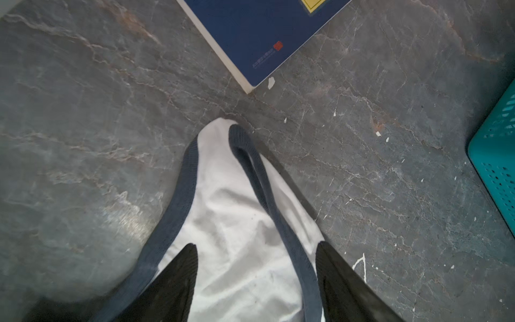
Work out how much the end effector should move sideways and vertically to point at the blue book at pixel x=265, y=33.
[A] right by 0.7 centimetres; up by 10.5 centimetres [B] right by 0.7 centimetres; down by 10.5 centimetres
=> [A]
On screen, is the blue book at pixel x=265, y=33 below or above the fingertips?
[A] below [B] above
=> [B]
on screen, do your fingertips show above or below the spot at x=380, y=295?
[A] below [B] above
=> [B]
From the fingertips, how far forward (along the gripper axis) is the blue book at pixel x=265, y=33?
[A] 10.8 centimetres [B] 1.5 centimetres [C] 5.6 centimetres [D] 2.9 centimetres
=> [A]
